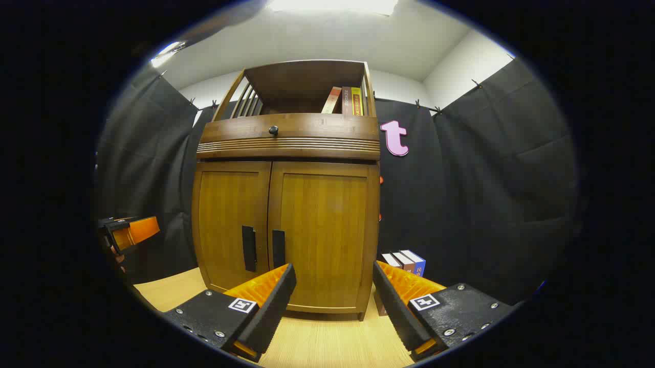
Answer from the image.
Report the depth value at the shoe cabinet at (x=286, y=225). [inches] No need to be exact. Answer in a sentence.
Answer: The distance between the lens and the shoe cabinet at (x=286, y=225) is 16 inches.
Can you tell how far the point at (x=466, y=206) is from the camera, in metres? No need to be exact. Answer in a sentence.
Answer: The z-distance from the camera to the point at (x=466, y=206) is 0.77 metres.
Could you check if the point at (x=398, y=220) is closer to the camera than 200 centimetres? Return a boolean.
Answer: True
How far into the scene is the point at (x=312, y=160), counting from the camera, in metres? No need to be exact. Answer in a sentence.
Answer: The distance between the lens and the point at (x=312, y=160) is 0.43 metres.
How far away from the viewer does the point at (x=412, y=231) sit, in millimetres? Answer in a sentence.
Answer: The estimated depth of the point at (x=412, y=231) from the camera is 872 millimetres.
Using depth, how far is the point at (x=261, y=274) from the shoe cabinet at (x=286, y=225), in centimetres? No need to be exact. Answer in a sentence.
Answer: The straight-line distance between the point at (x=261, y=274) and the shoe cabinet at (x=286, y=225) is 20 centimetres.
